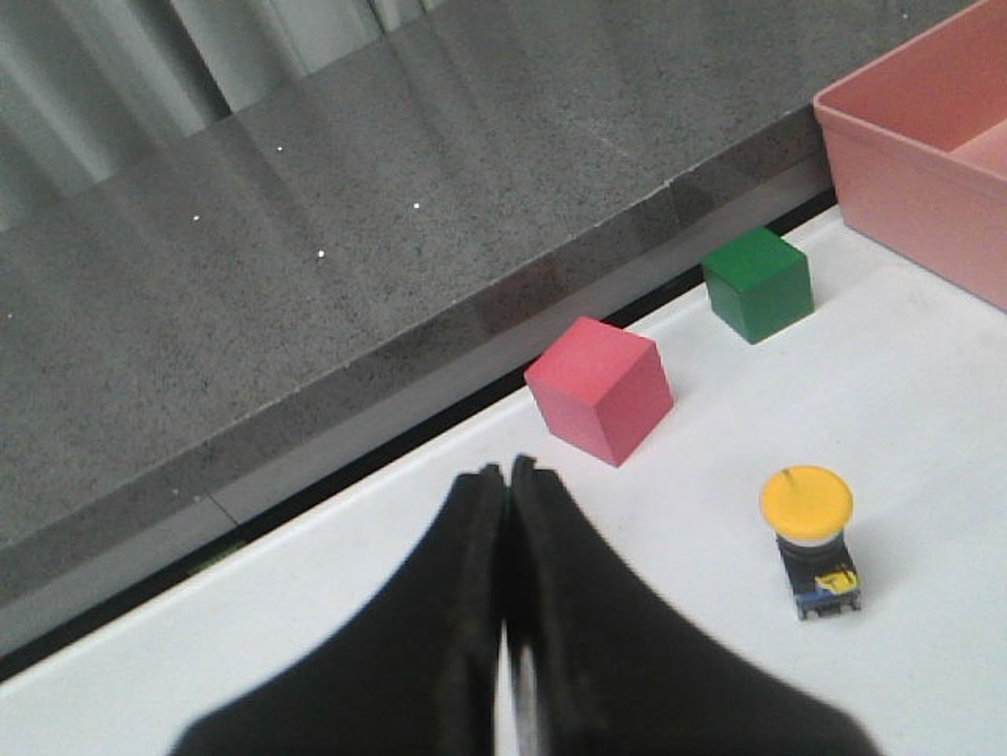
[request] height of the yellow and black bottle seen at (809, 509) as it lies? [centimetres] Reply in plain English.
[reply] It's 7.5 cm tall.
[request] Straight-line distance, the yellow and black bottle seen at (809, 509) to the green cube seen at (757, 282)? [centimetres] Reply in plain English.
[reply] About 18.8 cm apart.
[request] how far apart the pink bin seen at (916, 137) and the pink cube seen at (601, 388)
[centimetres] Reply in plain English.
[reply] About 31.2 cm, straight-line.
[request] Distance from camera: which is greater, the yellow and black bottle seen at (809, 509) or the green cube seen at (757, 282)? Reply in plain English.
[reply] The green cube is the more distant one.
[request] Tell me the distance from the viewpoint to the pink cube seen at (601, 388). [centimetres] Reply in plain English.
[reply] Estimated at 45.0 cm.
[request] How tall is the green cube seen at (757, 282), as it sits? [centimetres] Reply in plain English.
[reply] I'd say 5.0 cm.
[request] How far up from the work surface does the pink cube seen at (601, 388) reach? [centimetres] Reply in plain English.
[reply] I'd say 5.9 cm.
